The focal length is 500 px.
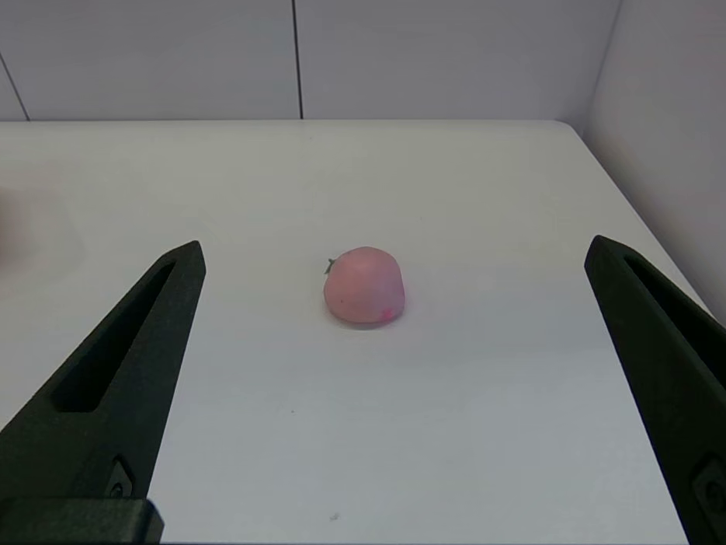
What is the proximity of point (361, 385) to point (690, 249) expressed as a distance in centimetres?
35.3

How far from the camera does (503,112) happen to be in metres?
0.681

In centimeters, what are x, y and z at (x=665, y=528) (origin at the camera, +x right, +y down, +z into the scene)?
(15.1, 12.8, 25.2)

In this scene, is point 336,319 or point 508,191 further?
point 508,191

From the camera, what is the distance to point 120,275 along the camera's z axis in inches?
16.16

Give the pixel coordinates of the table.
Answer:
(317, 186)

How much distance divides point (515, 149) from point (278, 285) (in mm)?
360

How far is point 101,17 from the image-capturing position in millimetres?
600

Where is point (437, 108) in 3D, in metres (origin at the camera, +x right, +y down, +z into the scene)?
(0.099, -0.219, 0.675)

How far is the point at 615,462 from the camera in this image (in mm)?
281

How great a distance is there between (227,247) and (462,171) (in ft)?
0.894

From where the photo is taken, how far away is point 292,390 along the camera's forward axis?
319 mm

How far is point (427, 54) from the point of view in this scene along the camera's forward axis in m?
0.632

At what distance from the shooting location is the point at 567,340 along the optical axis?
354 millimetres

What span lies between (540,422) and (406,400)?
0.263 ft

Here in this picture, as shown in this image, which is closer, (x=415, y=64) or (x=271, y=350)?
(x=271, y=350)

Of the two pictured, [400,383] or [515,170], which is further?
[515,170]

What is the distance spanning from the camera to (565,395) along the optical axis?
1.039 feet

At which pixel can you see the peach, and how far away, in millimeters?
(363, 287), 341 millimeters
